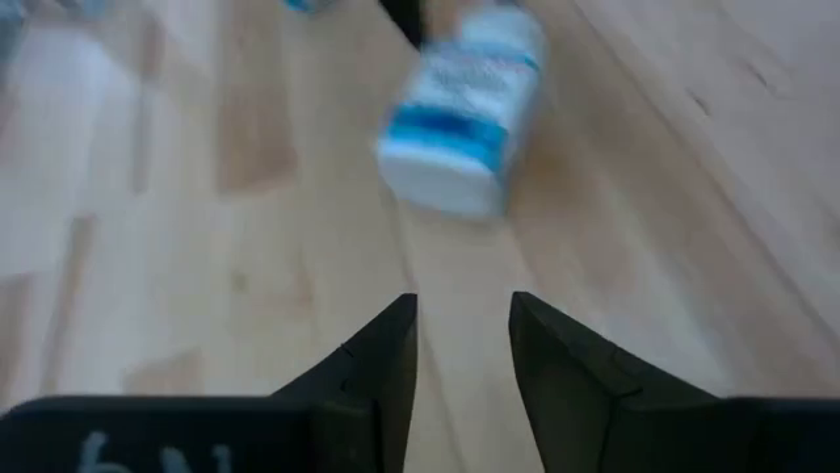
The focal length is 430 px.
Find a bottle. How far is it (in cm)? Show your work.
Pixel: (462, 112)
Endpoints: (408, 86), (529, 121)
Span in the image = √((529 - 408)² + (121 - 86)²) = 126 px
True span ≈ 4.8 cm
Depth = focal length · true span / span in the image = 430 · 4.8 / 126 = 16.4 cm
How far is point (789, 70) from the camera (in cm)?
17.6
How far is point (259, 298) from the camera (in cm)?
18.5
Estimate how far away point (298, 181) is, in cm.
21.1
